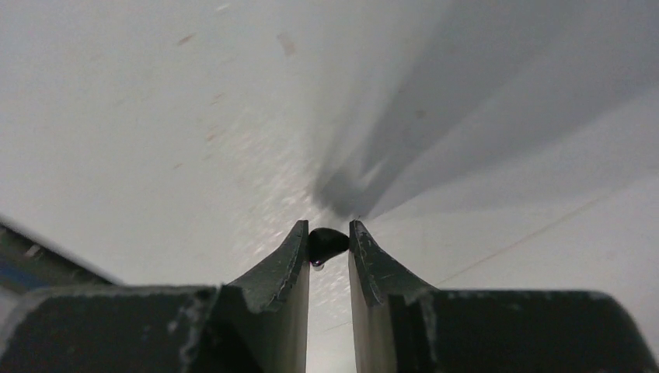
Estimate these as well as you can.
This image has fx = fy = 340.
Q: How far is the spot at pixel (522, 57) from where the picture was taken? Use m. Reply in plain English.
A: Judging by eye, the spot at pixel (522, 57) is 0.096 meters from the camera.
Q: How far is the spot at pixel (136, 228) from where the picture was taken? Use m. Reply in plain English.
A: Judging by eye, the spot at pixel (136, 228) is 0.201 meters from the camera.
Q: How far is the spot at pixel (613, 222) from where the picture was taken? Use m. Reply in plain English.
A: Judging by eye, the spot at pixel (613, 222) is 0.123 meters from the camera.
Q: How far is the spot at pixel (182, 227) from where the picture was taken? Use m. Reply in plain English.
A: Judging by eye, the spot at pixel (182, 227) is 0.188 meters from the camera.
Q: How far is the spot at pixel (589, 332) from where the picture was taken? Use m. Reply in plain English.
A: Judging by eye, the spot at pixel (589, 332) is 0.033 meters from the camera.
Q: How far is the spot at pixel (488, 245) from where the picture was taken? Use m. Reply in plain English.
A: Judging by eye, the spot at pixel (488, 245) is 0.144 meters from the camera.
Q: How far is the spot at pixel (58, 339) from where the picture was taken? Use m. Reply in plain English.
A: The spot at pixel (58, 339) lies at roughly 0.032 meters from the camera.
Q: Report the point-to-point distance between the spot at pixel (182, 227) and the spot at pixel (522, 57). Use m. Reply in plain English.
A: The straight-line distance between the spot at pixel (182, 227) and the spot at pixel (522, 57) is 0.178 meters.
